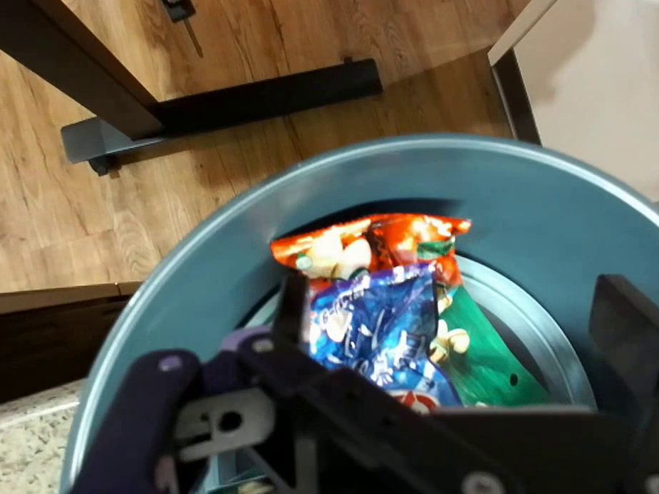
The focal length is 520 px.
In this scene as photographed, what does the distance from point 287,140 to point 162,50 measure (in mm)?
351

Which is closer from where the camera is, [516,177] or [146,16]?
[516,177]

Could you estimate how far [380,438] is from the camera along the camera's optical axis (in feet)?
0.264

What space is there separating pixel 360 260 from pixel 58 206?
3.687ft

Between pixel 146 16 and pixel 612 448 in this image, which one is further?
pixel 146 16

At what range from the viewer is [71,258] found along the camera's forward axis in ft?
3.903

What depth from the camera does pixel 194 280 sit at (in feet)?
0.725

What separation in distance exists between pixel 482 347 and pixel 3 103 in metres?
1.271

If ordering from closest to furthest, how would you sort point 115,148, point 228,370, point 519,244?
point 228,370
point 519,244
point 115,148

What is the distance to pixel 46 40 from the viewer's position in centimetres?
62.8

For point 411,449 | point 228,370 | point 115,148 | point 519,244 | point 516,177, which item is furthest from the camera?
point 115,148

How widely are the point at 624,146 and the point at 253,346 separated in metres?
0.886

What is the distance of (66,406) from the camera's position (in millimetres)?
331

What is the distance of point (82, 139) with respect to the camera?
1.121 m

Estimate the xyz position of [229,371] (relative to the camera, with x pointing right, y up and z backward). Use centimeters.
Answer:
(-2.1, -2.7, -11.4)

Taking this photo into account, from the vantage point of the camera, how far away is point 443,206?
25.6 cm

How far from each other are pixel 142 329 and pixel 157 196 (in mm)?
1050

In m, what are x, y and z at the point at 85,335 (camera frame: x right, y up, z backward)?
(-0.338, -0.123, -0.745)

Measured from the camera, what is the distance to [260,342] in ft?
0.381

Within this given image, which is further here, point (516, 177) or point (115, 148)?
point (115, 148)

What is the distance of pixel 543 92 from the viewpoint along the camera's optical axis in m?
1.032

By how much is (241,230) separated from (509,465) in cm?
16.1

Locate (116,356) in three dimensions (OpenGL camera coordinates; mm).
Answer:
(-80, -41, -202)
